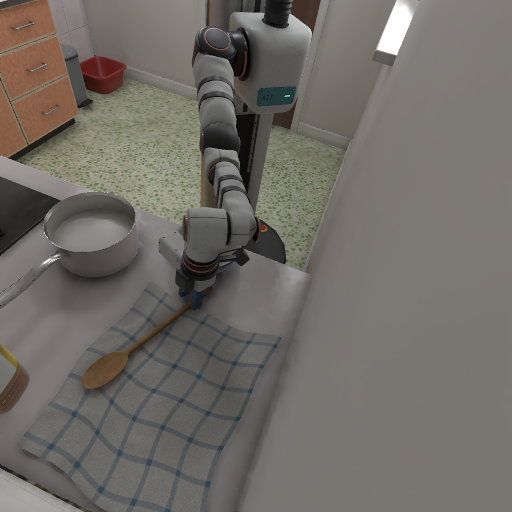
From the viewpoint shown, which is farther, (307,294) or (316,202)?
(316,202)

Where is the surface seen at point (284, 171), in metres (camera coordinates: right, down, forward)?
(0.205, -0.608, 2.422)

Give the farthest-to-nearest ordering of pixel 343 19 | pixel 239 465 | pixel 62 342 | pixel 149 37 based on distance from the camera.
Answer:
pixel 149 37 > pixel 343 19 > pixel 62 342 > pixel 239 465

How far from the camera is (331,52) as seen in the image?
2296mm

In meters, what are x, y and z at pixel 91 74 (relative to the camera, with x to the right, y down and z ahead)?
(-1.383, -1.526, 2.833)

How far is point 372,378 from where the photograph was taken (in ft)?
0.461

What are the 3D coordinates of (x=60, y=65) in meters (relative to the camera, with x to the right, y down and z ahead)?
(-1.208, -1.177, 2.081)

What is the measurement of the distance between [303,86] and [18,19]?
5.761 ft

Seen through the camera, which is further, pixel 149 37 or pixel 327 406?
pixel 149 37

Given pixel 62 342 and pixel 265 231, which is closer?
pixel 62 342

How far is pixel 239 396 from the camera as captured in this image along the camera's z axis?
60.7 cm

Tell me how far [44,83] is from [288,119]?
1694 mm

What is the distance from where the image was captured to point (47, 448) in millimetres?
517

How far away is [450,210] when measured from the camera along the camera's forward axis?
126 millimetres

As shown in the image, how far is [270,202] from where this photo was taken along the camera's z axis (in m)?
2.184

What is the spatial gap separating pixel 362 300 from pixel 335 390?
0.057 m

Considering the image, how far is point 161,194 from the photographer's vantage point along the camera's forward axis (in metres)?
2.087

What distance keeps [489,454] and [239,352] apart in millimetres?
621

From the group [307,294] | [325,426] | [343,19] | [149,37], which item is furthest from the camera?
[149,37]

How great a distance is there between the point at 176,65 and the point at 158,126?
611 millimetres

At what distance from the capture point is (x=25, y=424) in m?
0.535

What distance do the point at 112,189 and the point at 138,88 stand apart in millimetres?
1333

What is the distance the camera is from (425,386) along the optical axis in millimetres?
95
